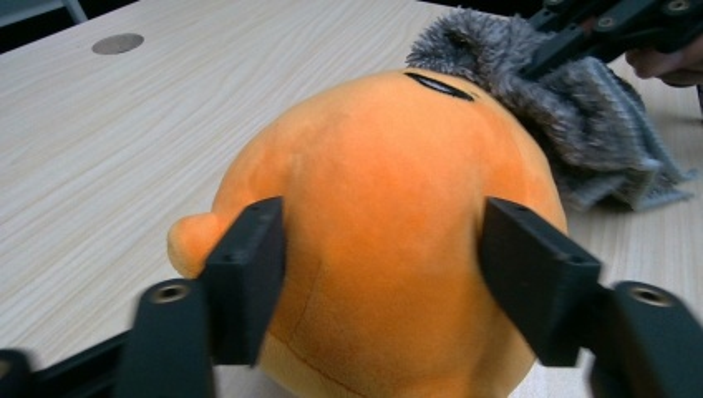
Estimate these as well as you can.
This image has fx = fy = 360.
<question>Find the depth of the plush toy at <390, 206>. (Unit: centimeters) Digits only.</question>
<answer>8.6</answer>
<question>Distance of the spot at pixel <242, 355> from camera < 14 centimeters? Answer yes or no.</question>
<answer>yes</answer>
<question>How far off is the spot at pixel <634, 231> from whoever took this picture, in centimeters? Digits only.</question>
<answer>19.8</answer>
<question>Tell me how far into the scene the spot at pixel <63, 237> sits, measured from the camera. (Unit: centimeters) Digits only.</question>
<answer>20.0</answer>
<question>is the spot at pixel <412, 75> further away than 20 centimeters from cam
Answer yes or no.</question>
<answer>no</answer>
